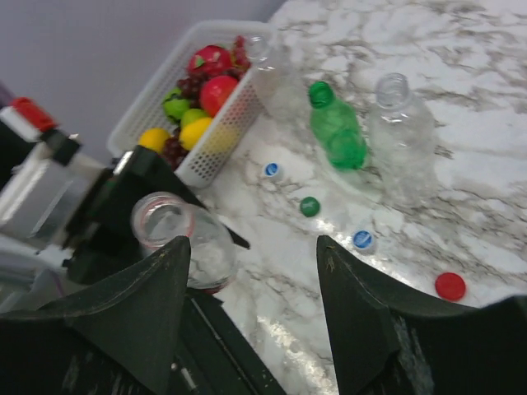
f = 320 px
If the image were wrongly displayed as its mirror image, which way would one look from the red cap near [450, 287] to find the green bottle near [335, 127], right or left? Answer: right
To find the red cap near [450, 287] in a copy of this photo rotated 180 degrees, should you look on the right or left? Answer: left
